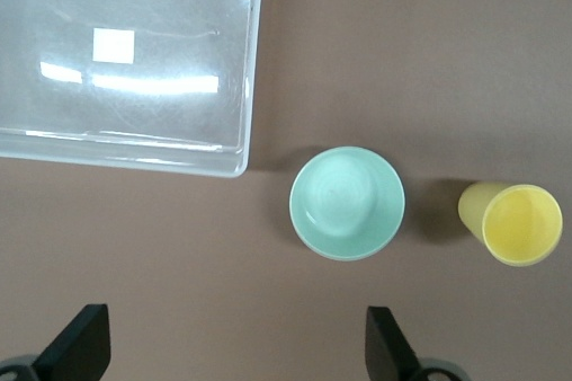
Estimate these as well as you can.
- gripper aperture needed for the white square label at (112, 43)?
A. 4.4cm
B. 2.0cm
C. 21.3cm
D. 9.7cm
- A. 4.4cm
